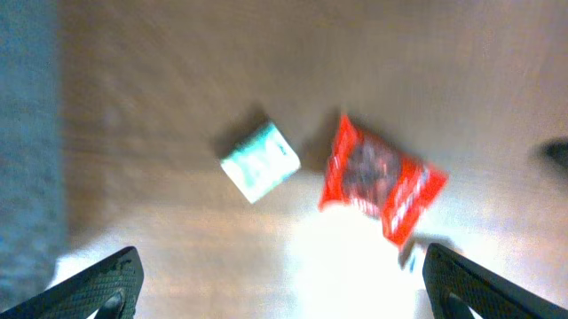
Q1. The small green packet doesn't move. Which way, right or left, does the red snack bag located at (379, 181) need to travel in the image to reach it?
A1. Left

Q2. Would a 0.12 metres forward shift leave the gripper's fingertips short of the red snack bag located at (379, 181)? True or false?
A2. True

